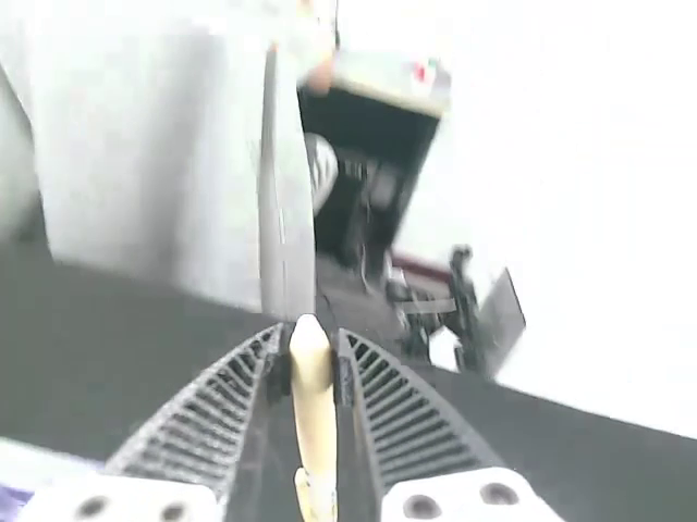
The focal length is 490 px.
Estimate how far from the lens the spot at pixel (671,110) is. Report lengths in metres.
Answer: 0.921
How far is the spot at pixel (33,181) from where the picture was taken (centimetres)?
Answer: 59.5
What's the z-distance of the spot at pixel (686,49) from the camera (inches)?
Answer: 34.7
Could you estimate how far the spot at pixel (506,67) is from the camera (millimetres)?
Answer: 1154
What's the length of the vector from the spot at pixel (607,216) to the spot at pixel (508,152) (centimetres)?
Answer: 27.4
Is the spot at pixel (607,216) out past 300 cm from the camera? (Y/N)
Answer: N
